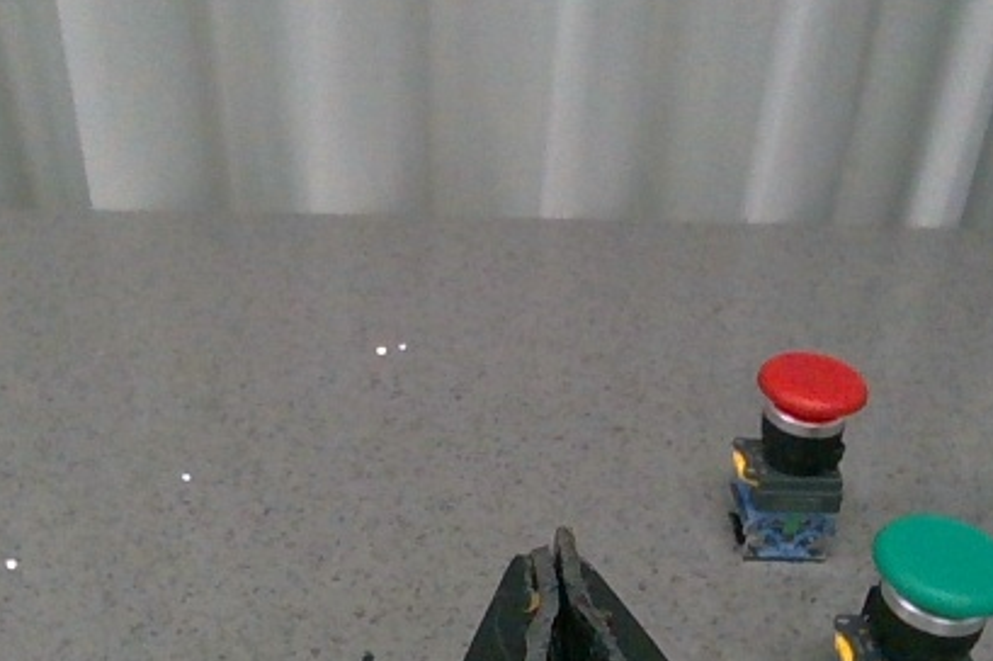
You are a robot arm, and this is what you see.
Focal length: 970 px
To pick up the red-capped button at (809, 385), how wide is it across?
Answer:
36 mm
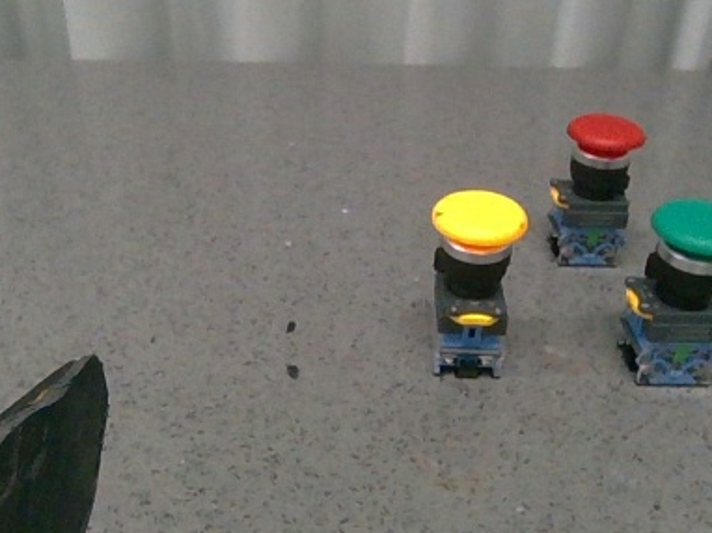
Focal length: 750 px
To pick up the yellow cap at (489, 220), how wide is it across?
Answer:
37 mm
